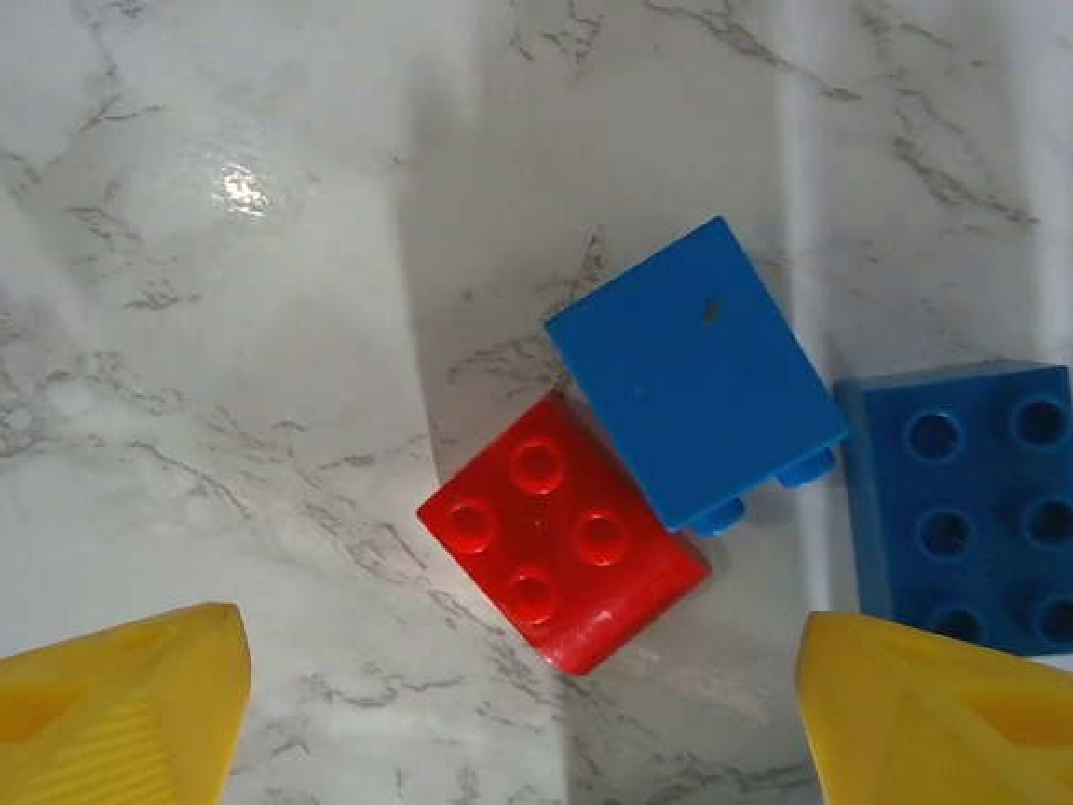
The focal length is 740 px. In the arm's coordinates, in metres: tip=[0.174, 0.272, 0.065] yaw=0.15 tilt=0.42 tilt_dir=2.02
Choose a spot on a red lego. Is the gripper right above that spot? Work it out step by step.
Red lego: at (567, 535)
Going straight down, the gripper lands at: (550, 567)
Error right in the picture ≈ 0.003 m
Error up in the picture ≈ 0.006 m
Picture right, in the arm's axes = (cos(yaw), sin(yaw)) = (cos(0.15), sin(0.15)) = (0.989, 0.149)
Picture up, in the arm's axes = (-sin(yaw), cos(yaw)) = (-0.149, 0.989)
Move = error right * picture right + error up * picture up = 0.003 * (0.989, 0.149) + 0.006 * (-0.149, 0.989) = (0.002, 0.006) m
Target = tip + move = (0.174, 0.272) + (0.002, 0.006) = (0.176, 0.278) m
Distance to move = sqrt(0.002^2 + 0.006^2) = 0.006 m
Lined up (within 0.02 m)? 0.006 < 0.02, so yes
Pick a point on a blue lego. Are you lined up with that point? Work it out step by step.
Blue lego: at (692, 368)
Going straight down, the gripper lands at: (550, 567)
Error right in the picture ≈ 0.022 m
Error up in the picture ≈ 0.035 m
Picture right, in the arm's axes = (cos(yaw), sin(yaw)) = (cos(0.15), sin(0.15)) = (0.989, 0.149)
Picture up, in the arm's axes = (-sin(yaw), cos(yaw)) = (-0.149, 0.989)
Move = error right * picture right + error up * picture up = 0.022 * (0.989, 0.149) + 0.035 * (-0.149, 0.989) = (0.017, 0.038) m
Target = tip + move = (0.174, 0.272) + (0.017, 0.038) = (0.191, 0.310) m
Distance to move = sqrt(0.017^2 + 0.038^2) = 0.042 m
Lined up (within 0.02 m)? 0.042 >= 0.02, so no
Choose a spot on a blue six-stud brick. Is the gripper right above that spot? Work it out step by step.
Blue six-stud brick: at (986, 498)
Going straight down, the gripper lands at: (550, 567)
Error right in the picture ≈ 0.070 m
Error up in the picture ≈ 0.014 m
Picture right, in the arm's axes = (cos(yaw), sin(yaw)) = (cos(0.15), sin(0.15)) = (0.989, 0.149)
Picture up, in the arm's axes = (-sin(yaw), cos(yaw)) = (-0.149, 0.989)
Move = error right * picture right + error up * picture up = 0.070 * (0.989, 0.149) + 0.014 * (-0.149, 0.989) = (0.067, 0.024) m
Target = tip + move = (0.174, 0.272) + (0.067, 0.024) = (0.241, 0.296) m
Distance to move = sqrt(0.067^2 + 0.024^2) = 0.071 m
Lined up (within 0.02 m)? 0.071 >= 0.02, so no
